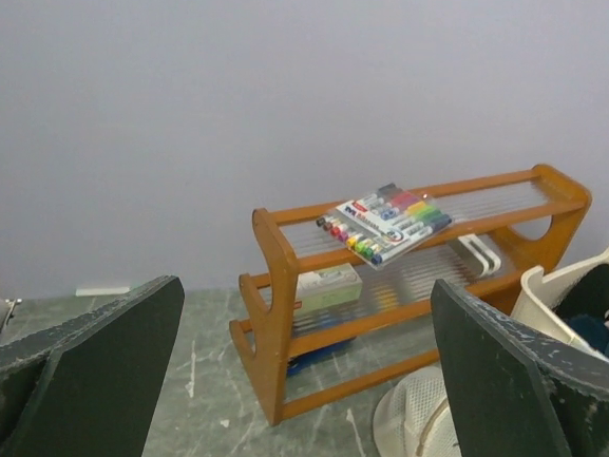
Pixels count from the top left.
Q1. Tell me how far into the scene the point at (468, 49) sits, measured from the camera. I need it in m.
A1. about 0.682 meters

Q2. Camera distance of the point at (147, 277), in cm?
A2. about 82.1 centimeters

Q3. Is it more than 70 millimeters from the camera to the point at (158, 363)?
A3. yes

